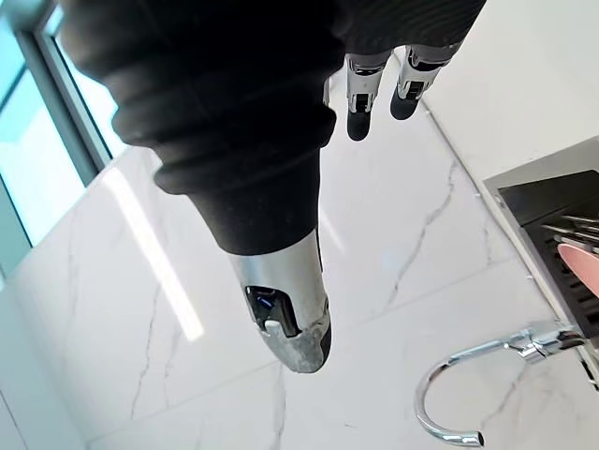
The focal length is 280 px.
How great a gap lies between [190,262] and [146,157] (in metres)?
0.334

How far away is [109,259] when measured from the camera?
91.4 cm

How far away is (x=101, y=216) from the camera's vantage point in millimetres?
910

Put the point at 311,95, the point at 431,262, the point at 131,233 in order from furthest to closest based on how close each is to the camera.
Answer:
1. the point at 131,233
2. the point at 431,262
3. the point at 311,95

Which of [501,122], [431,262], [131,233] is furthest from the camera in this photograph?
[131,233]

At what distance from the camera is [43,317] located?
1051 mm

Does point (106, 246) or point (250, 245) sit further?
point (106, 246)

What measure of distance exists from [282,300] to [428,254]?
0.642 m

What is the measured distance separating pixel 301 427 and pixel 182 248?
22.43 inches

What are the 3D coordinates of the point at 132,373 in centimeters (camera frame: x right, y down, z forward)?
(-51.3, 44.2, 90.0)

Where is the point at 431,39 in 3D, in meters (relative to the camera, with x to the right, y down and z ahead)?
(0.036, -0.051, 0.074)

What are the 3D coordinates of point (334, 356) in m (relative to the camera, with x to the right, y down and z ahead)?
(0.106, 0.310, 0.722)

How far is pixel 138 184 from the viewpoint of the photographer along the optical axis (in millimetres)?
843

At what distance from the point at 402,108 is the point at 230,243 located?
16.2 centimetres

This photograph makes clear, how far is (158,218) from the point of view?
32.56 inches

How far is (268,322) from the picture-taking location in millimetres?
74

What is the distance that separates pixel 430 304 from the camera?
2.079 feet

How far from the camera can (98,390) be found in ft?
3.174

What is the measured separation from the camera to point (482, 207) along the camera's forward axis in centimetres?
59.8

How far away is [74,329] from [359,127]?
3.985ft

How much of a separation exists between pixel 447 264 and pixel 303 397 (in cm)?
47.0

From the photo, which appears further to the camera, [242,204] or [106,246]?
[106,246]
